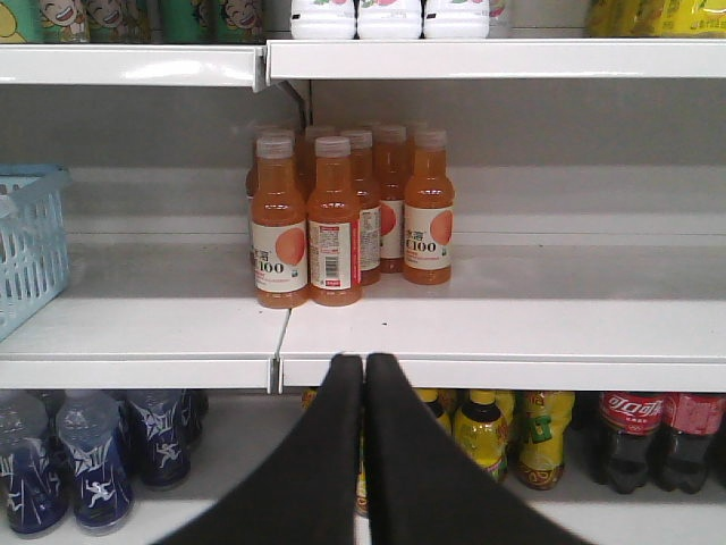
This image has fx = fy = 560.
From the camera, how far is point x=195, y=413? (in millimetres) 871 mm
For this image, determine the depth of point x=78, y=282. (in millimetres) 747 mm
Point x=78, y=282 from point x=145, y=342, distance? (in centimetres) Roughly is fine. 22 cm
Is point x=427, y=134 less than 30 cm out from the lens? no
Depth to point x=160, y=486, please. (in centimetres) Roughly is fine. 80 cm
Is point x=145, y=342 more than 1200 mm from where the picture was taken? no
